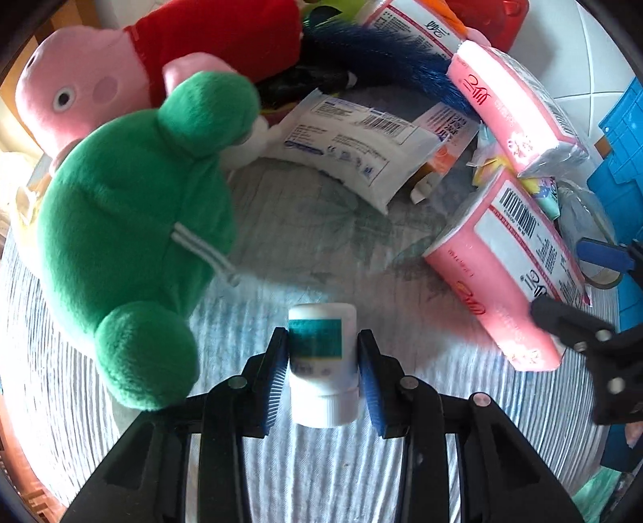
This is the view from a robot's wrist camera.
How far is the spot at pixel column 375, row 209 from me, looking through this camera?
In camera coordinates, the spot at pixel column 375, row 209 has a depth of 20.0 centimetres.
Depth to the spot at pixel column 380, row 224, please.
The spot at pixel column 380, row 224 is at a depth of 19.6 centimetres.
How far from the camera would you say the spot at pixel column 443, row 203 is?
Relative to the camera, the spot at pixel column 443, row 203 sits at a depth of 20.6 centimetres.
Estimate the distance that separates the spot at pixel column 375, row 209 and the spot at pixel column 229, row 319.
As the crow flies, the spot at pixel column 375, row 209 to the spot at pixel column 229, row 319 is 14.3 centimetres.
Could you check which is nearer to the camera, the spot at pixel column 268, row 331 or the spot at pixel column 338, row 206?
Between the spot at pixel column 338, row 206 and the spot at pixel column 268, row 331, the nearer to the camera turns out to be the spot at pixel column 268, row 331.
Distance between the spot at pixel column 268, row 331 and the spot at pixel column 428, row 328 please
The vector from the spot at pixel column 268, row 331 to the spot at pixel column 428, row 328 has a length of 11.7 centimetres.
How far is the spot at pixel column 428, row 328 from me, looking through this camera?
The estimated depth of the spot at pixel column 428, row 328 from the camera is 16.7 centimetres.
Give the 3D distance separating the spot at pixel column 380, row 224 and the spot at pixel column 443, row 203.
Going straight from the spot at pixel column 380, row 224 to the spot at pixel column 443, row 203 covers 7.0 centimetres.
